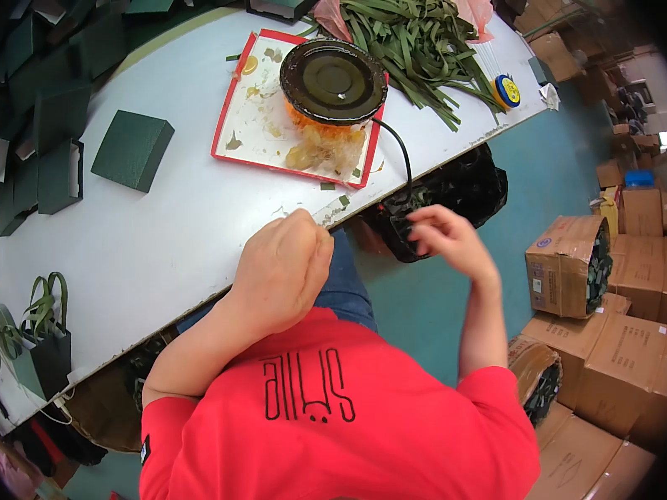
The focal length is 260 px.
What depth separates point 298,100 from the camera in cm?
22.2

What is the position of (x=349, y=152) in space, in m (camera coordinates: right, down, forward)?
(0.018, -0.109, 0.272)

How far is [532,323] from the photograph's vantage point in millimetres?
1339

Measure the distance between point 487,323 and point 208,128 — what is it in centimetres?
46.9

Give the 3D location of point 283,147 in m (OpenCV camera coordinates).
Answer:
(-0.061, -0.127, 0.295)

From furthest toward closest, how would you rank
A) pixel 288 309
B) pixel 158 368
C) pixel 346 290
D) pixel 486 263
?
pixel 346 290 > pixel 486 263 > pixel 158 368 > pixel 288 309

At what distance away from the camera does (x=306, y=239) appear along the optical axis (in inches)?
7.30

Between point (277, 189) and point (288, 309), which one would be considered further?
point (277, 189)

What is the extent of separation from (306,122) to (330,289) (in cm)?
28.9

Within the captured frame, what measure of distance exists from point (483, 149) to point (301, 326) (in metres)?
0.829

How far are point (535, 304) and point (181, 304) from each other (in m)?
1.980

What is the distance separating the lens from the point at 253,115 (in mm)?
279

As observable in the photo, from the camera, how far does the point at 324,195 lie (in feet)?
1.030

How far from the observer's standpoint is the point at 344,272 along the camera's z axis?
18.74 inches

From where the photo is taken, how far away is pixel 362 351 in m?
0.260

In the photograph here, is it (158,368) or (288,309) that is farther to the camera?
(158,368)

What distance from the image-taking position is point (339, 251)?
49.1 centimetres

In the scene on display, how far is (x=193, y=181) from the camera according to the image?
274mm

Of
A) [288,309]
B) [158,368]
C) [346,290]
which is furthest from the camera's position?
[346,290]

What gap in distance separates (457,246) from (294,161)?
23.8 cm

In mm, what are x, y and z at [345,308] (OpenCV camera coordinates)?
(21, 103, 446)

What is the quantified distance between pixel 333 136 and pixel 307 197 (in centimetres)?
8.3
